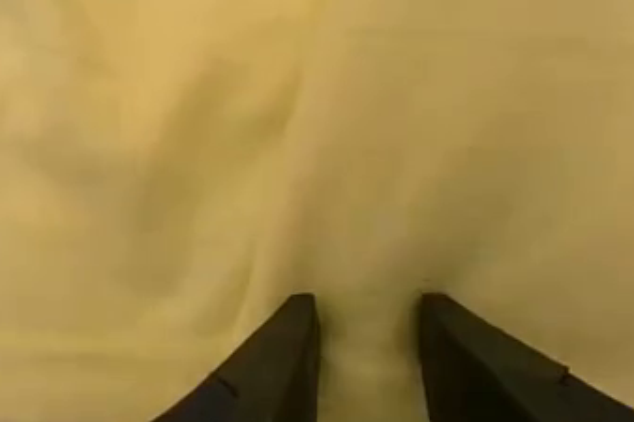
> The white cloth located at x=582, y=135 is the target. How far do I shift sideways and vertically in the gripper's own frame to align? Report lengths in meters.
It's 0.039 meters to the right and 0.031 meters up.
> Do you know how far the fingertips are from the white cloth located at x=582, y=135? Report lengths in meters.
That's about 0.052 meters.
